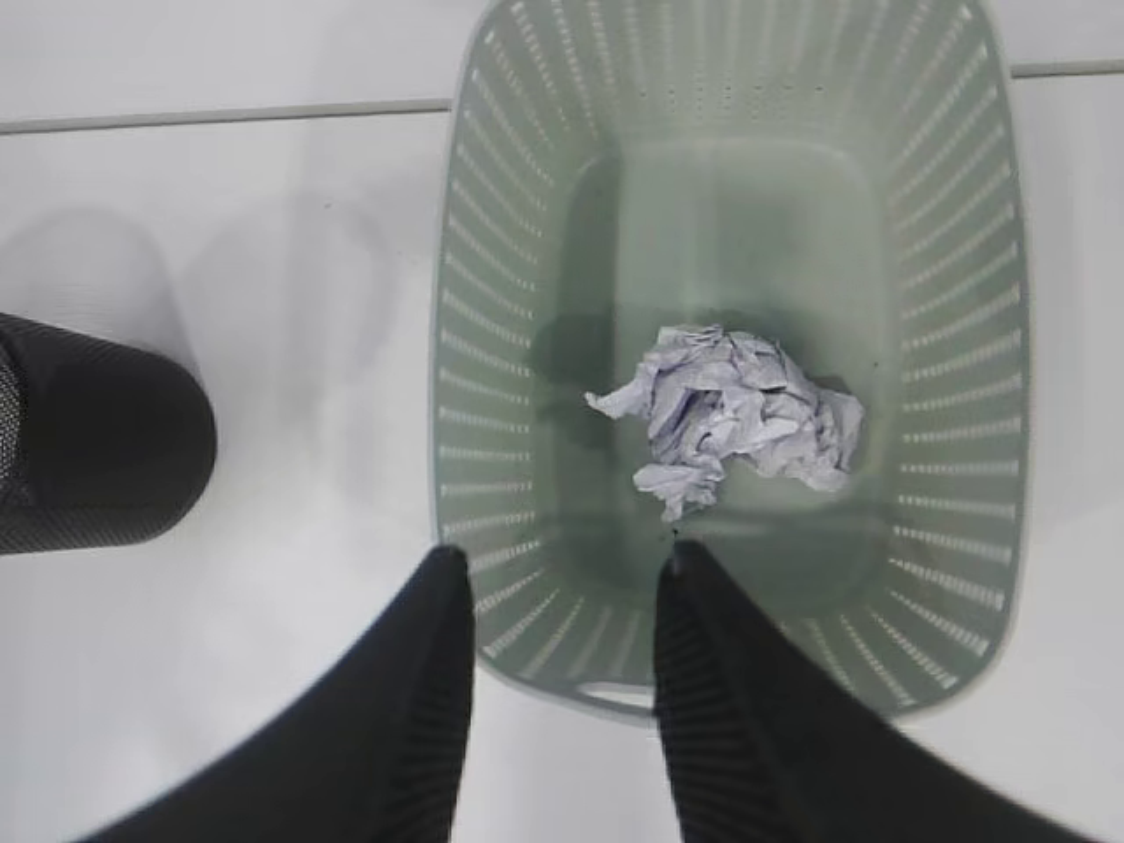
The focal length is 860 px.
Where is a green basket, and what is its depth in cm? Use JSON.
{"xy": [529, 352], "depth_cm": 32.0}
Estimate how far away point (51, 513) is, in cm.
26.6
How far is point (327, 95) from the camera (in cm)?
35.5
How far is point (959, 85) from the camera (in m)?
0.25
